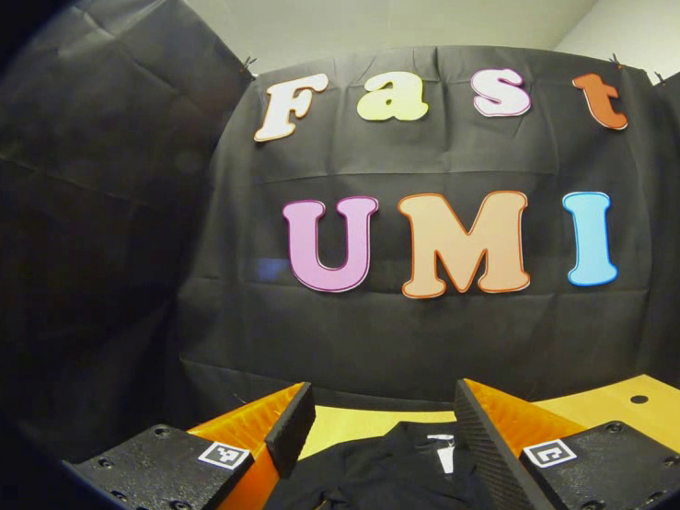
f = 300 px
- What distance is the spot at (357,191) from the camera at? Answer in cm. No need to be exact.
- 77 cm
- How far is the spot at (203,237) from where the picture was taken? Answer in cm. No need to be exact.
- 90 cm
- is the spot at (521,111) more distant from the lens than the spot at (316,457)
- yes
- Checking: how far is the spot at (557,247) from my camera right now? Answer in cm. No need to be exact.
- 58 cm
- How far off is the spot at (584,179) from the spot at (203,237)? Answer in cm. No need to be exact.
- 118 cm
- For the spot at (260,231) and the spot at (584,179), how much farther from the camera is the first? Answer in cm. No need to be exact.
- 32 cm
